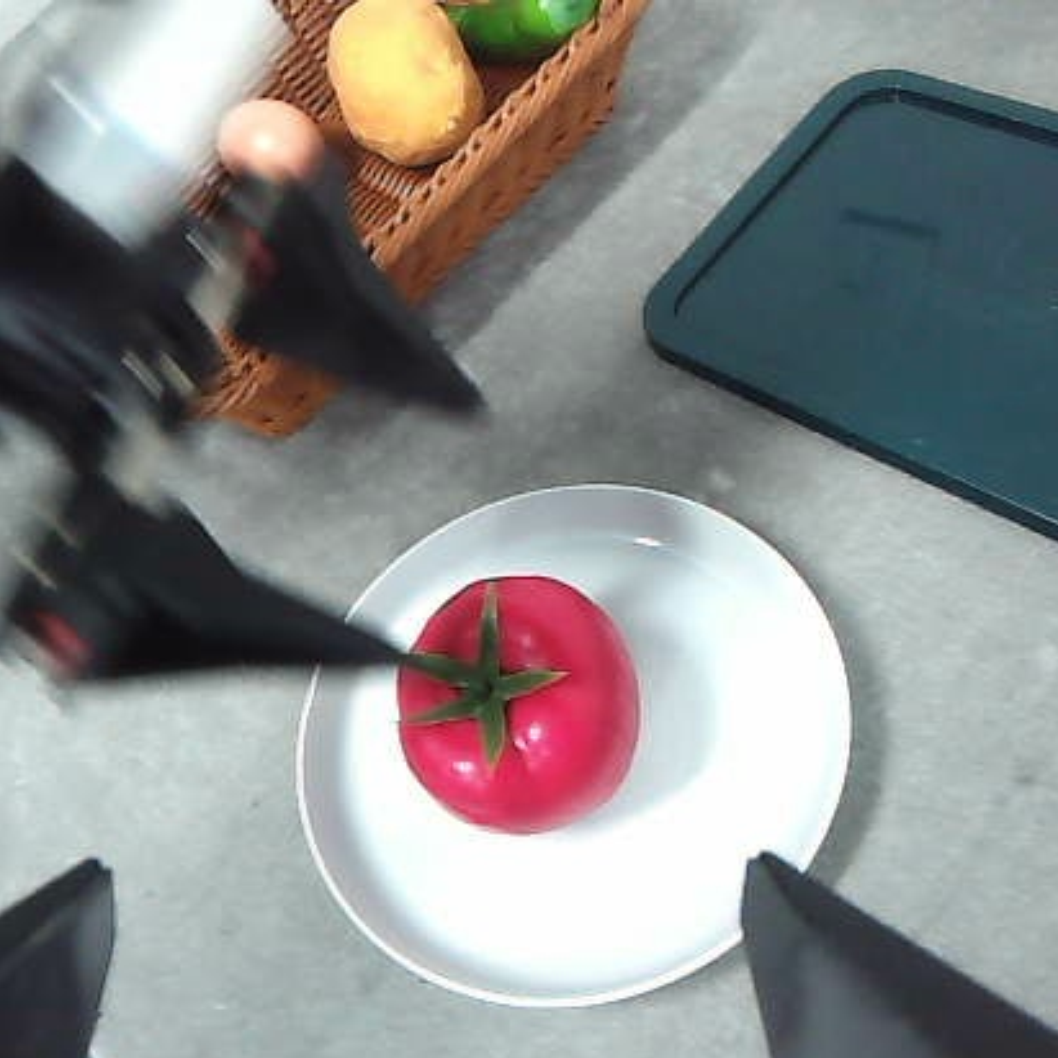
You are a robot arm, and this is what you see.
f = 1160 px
The real width of the tomato seen at x=518, y=696 is roughly 7.3 cm.
From the lens, the wicker basket is about 45.6 cm away.
